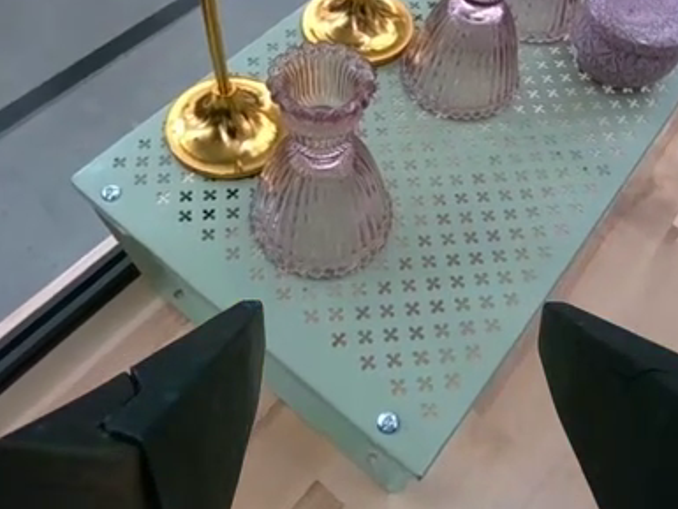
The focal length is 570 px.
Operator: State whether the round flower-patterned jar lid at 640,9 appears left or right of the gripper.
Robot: right
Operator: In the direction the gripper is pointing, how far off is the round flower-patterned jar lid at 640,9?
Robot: 9.1 in
